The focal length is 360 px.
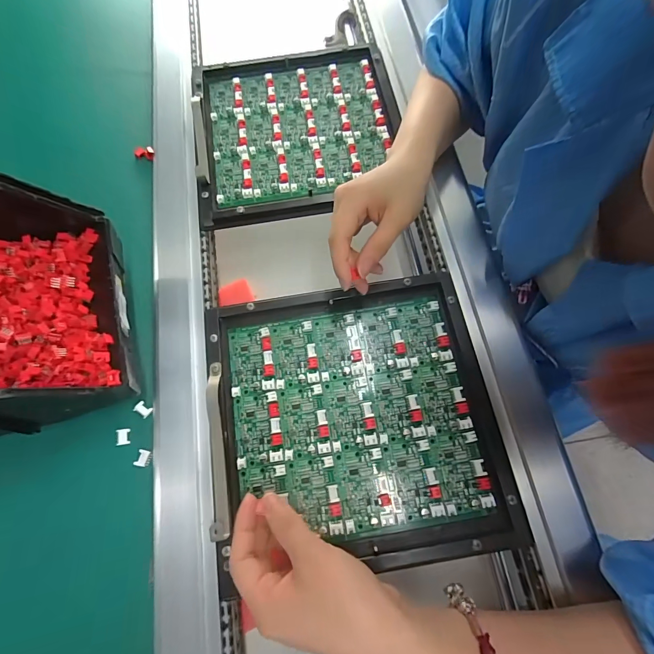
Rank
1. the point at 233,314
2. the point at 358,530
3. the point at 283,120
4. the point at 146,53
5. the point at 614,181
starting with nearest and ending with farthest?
1. the point at 614,181
2. the point at 358,530
3. the point at 233,314
4. the point at 283,120
5. the point at 146,53

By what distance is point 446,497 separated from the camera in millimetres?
285

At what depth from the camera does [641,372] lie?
7.64 inches

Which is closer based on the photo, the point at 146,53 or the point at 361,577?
the point at 361,577

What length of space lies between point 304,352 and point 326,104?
1.016ft

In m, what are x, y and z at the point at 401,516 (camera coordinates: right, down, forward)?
(0.058, 0.148, 0.279)

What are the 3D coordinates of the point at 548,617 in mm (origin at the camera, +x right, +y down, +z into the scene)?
(133, 174, 215)

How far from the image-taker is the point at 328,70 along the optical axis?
0.447 meters

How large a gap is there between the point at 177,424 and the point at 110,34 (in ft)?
2.224

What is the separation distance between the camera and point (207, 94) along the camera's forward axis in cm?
43.6

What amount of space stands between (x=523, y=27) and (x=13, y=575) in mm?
618

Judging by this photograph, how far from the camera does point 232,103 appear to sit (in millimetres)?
436

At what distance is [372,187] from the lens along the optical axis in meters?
0.277

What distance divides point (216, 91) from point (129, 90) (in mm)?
353

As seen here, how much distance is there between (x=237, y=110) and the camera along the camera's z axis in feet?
1.397

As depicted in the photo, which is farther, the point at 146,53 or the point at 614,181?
the point at 146,53

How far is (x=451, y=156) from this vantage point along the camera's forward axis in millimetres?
379

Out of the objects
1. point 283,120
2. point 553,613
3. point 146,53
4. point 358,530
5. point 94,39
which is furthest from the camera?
point 146,53

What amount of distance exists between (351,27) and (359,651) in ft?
2.509

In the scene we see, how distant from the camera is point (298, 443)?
305mm

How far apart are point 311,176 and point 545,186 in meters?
0.245

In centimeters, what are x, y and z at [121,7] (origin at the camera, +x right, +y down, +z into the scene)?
(-34.9, -54.2, 60.9)

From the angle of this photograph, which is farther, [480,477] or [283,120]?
[283,120]
